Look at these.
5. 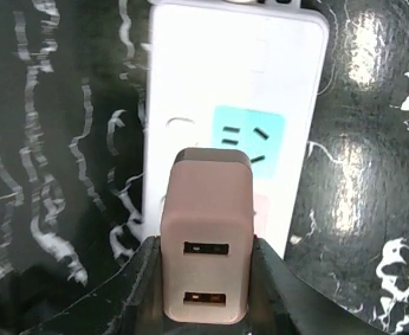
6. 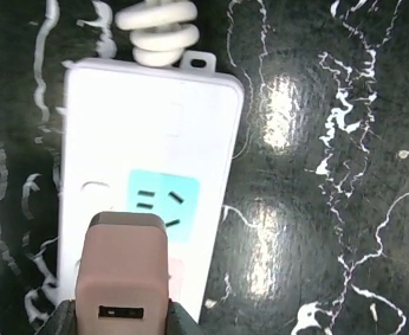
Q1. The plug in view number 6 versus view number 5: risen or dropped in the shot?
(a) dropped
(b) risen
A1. a

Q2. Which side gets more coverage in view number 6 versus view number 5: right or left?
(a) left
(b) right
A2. b

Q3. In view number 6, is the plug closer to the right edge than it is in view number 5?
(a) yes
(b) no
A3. b

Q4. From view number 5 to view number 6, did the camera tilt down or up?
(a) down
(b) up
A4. b

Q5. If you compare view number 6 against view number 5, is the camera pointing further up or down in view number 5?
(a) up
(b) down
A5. b

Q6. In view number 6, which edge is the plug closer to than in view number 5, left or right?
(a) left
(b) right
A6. a

